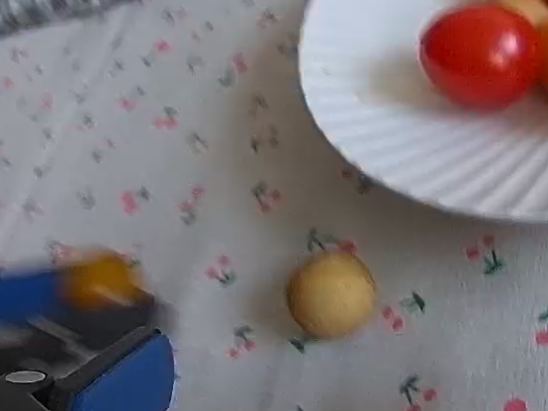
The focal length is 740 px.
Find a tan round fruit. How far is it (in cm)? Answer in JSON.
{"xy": [330, 293], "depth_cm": 22.1}
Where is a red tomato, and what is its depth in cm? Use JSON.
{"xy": [479, 52], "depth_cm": 22.6}
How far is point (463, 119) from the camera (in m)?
0.24
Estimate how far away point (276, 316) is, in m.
0.25
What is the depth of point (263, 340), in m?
0.24
